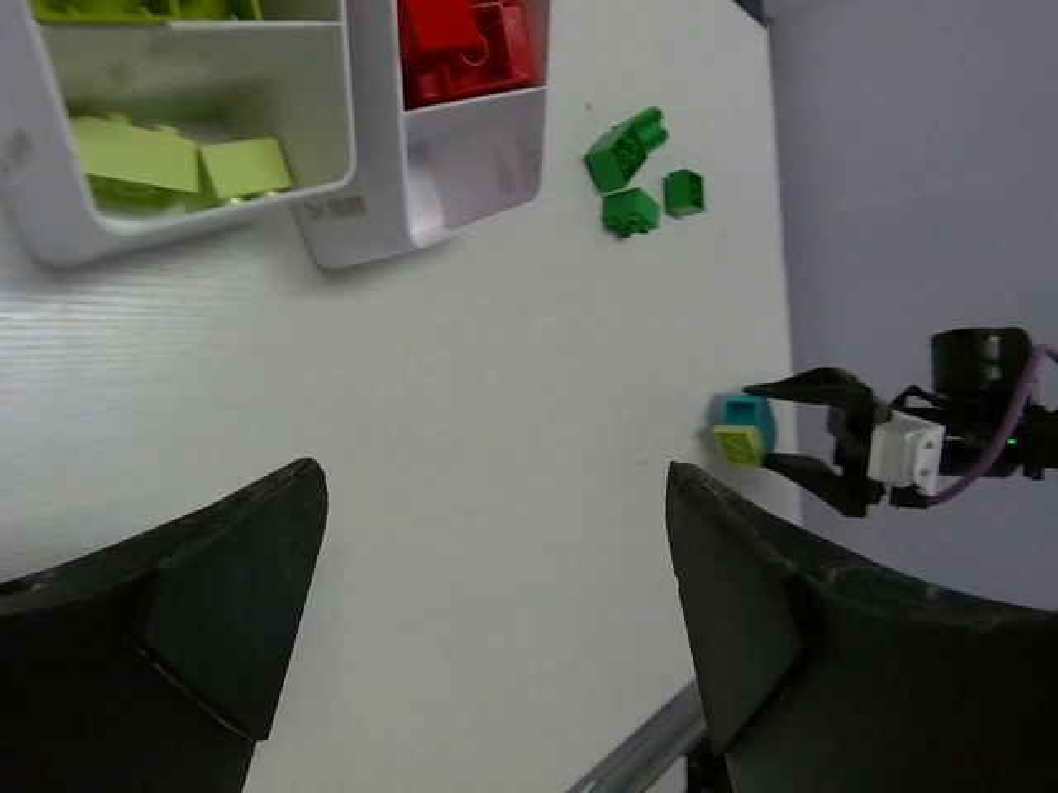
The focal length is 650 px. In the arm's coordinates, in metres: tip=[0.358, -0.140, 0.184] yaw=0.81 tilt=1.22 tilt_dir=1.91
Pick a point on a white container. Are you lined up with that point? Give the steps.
White container: at (222, 81)
Spot straight below the gripper: (173, 471)
Error right in the picture: about -0.015 m (as if seen from straight overhead; perspective puts the point's pixel right of the landing spot)
Error up in the picture: about 0.136 m
Picture right, in the arm's axes = (cos(yaw), sin(yaw)) = (cos(0.81), sin(0.81)) = (0.689, 0.724)
Picture up, in the arm's axes = (-sin(yaw), cos(yaw)) = (-0.724, 0.689)
Move = error right * picture right + error up * picture up = -0.015 * (0.689, 0.724) + 0.136 * (-0.724, 0.689) = (-0.109, 0.083) m
Target = tip + move = (0.358, -0.140) + (-0.109, 0.083) = (0.249, -0.057) m
Length of the move = sqrt((-0.109)^2 + 0.083^2) = 0.137 m
Lined up (within 0.02 m)? 0.137 >= 0.02, so no
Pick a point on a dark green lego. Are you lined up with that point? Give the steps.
Dark green lego: at (630, 210)
Spot straight below the gripper: (173, 471)
Error right in the picture: about 0.289 m
Error up in the picture: about 0.190 m
Picture right, in the arm's axes = (cos(yaw), sin(yaw)) = (cos(0.81), sin(0.81)) = (0.689, 0.724)
Picture up, in the arm's axes = (-sin(yaw), cos(yaw)) = (-0.724, 0.689)
Move = error right * picture right + error up * picture up = 0.289 * (0.689, 0.724) + 0.190 * (-0.724, 0.689) = (0.062, 0.340) m
Target = tip + move = (0.358, -0.140) + (0.062, 0.340) = (0.420, 0.200) m
Length of the move = sqrt(0.062^2 + 0.340^2) = 0.346 m
Lined up (within 0.02 m)? 0.346 >= 0.02, so no
